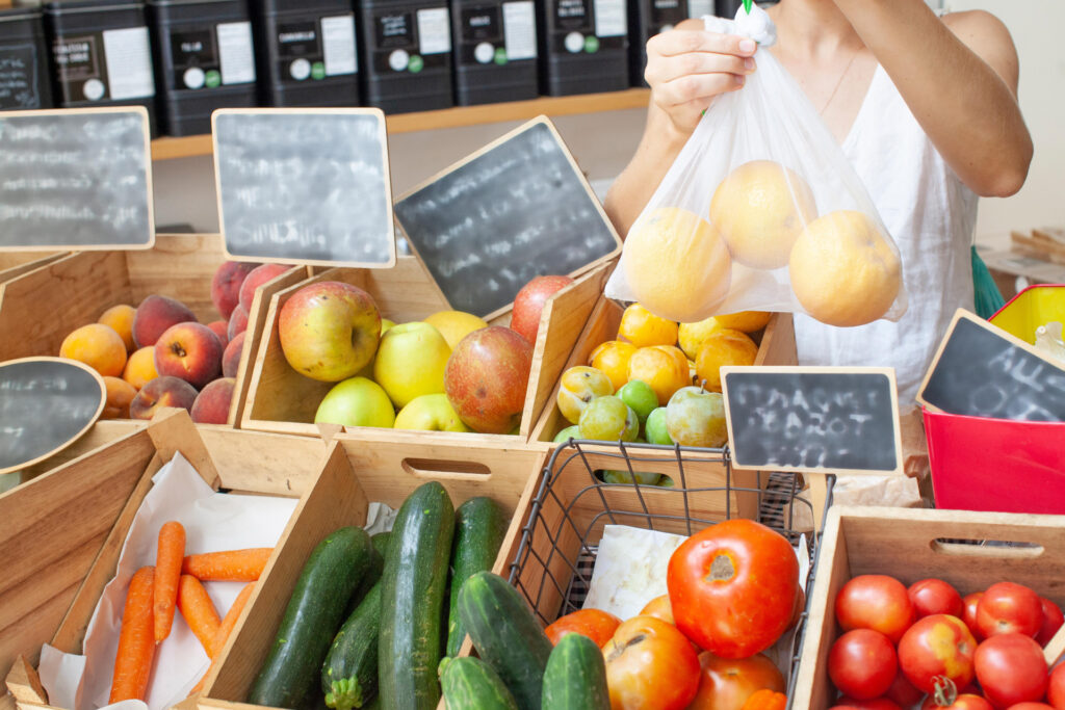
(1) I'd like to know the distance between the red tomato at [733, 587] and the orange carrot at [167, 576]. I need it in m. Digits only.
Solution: 0.482
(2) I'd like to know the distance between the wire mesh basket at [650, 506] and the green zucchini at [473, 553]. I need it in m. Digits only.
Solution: 0.140
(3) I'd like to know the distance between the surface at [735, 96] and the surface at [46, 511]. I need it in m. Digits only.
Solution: 0.612
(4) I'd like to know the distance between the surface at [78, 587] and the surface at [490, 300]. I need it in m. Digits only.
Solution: 0.481
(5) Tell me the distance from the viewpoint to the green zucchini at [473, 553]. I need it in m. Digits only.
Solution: 0.912
